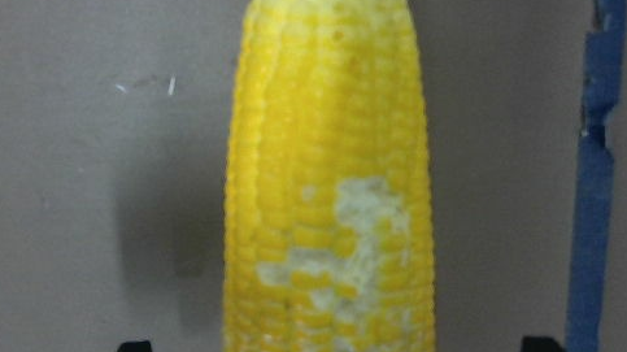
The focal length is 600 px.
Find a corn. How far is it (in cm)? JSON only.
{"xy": [327, 216], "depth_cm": 11.6}
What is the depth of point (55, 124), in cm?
15.8
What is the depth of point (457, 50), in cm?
15.4
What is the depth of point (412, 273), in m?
0.12
